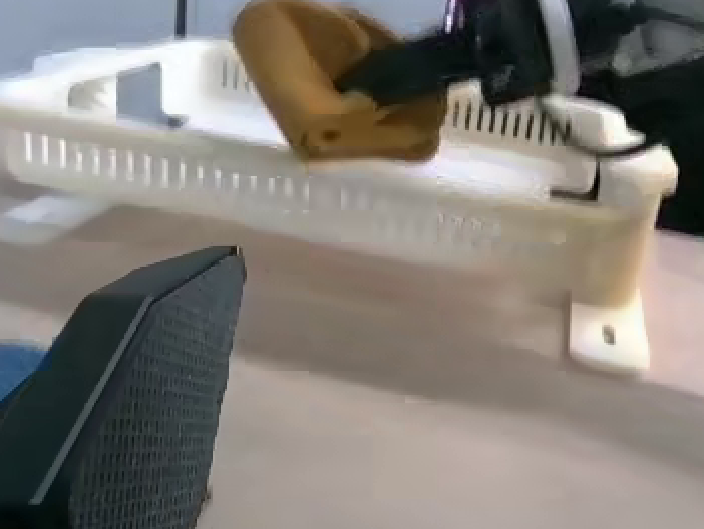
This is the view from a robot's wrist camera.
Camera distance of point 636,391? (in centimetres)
38.7 centimetres
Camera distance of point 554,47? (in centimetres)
34.6 centimetres
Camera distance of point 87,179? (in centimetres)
41.9 centimetres
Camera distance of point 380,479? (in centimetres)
31.7 centimetres
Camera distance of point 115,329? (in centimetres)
7.5 centimetres
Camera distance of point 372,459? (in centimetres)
32.9 centimetres
